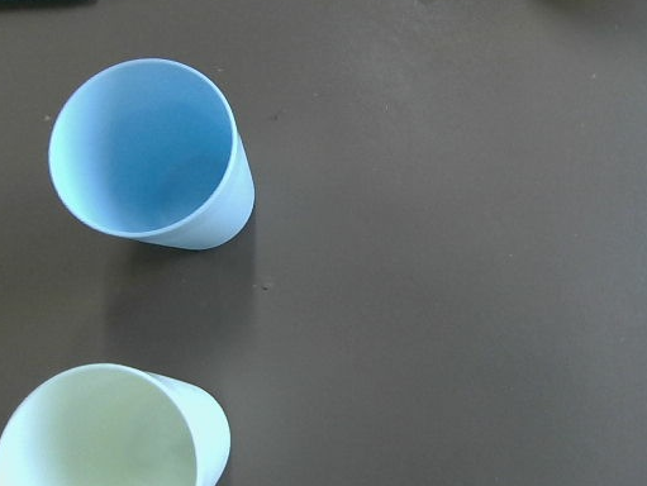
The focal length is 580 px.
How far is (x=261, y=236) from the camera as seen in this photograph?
0.314 m

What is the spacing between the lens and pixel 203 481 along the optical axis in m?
0.226

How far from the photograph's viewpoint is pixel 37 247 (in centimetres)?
32.5

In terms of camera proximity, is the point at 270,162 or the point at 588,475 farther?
the point at 270,162

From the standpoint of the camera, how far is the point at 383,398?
11.41 inches

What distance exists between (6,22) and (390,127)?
24.0 centimetres

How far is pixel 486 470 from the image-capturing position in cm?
27.8

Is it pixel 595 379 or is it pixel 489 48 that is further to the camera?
pixel 489 48

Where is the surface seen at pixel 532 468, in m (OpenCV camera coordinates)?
(0.100, 0.108, 0.276)

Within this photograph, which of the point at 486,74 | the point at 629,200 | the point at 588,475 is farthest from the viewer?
the point at 486,74

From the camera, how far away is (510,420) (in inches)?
11.09

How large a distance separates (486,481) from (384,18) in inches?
9.98

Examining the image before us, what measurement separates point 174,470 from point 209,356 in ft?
0.186

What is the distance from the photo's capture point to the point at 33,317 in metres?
0.317

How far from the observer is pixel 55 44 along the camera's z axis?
35.0 cm

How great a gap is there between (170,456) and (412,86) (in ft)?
0.759

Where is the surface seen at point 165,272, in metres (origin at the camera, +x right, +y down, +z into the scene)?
(-0.084, 0.016, 0.315)

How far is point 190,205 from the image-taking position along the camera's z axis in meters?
0.319

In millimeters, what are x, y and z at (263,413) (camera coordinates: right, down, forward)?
(-29, 85, 294)

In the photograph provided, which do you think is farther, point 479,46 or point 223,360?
point 479,46

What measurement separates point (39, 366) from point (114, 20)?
0.201m

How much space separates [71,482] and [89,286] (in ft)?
0.328

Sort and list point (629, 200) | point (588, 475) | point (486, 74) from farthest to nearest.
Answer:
point (486, 74)
point (629, 200)
point (588, 475)
